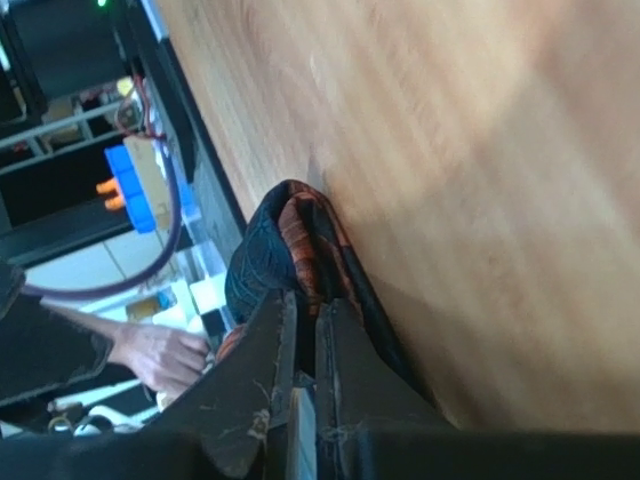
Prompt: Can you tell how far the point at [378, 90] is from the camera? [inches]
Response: 4.0 inches

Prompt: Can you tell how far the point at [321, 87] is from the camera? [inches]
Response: 5.1 inches

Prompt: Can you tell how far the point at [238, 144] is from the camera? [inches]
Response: 10.1 inches

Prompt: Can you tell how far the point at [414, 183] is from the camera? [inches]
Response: 4.1 inches

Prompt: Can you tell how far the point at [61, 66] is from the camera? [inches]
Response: 16.1 inches

